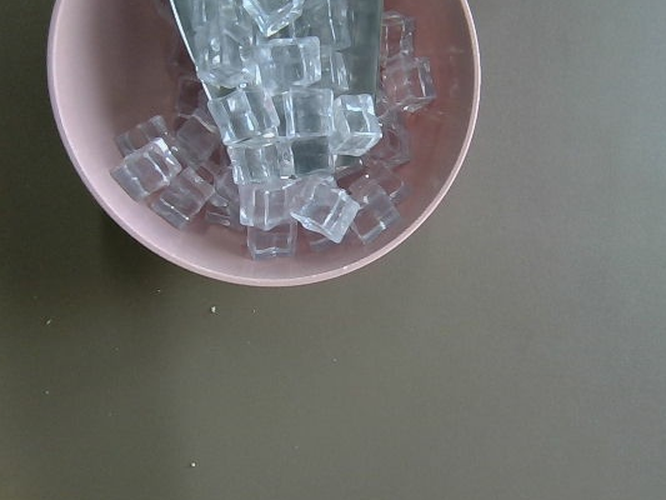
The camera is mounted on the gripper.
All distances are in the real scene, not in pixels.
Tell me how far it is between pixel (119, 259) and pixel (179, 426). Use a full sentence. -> Pixel (119, 259) and pixel (179, 426) sit about 4.4 inches from each other.
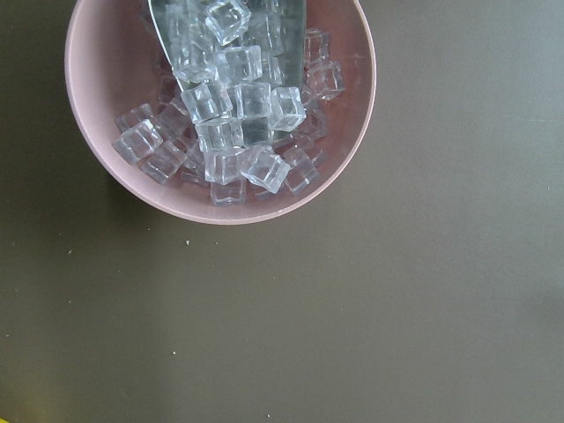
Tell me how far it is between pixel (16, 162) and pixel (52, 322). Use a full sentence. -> Pixel (16, 162) and pixel (52, 322) sit about 5.5 inches from each other.
